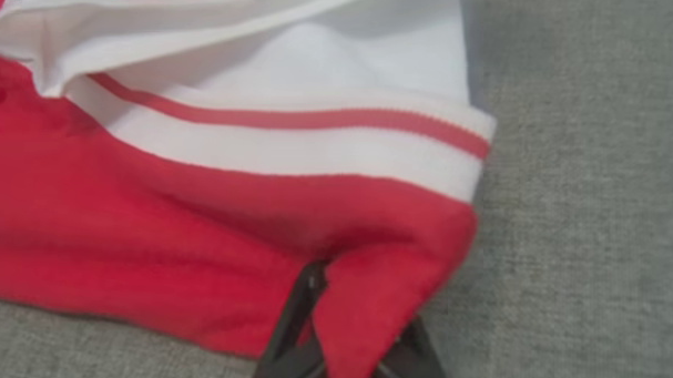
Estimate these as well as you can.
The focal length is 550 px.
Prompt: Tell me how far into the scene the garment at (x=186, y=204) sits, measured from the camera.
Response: 11.5 centimeters

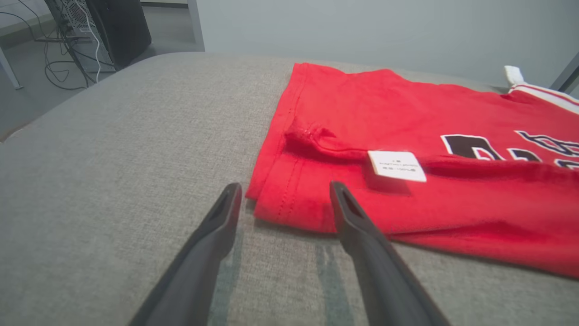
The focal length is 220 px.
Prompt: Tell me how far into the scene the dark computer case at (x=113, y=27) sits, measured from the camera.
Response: 97.3 centimeters

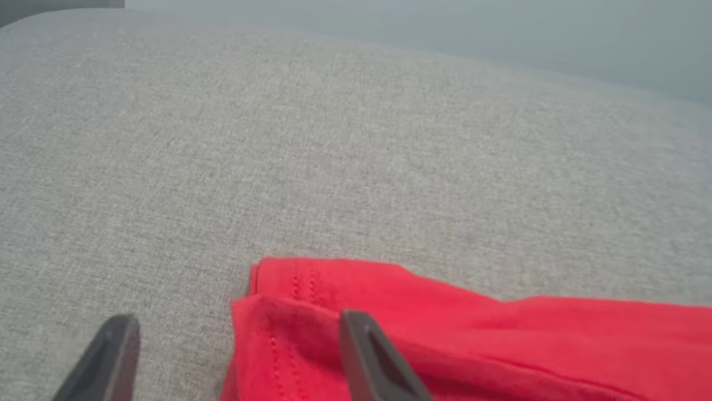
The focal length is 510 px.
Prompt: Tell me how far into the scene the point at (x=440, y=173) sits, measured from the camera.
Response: 25.0 centimeters

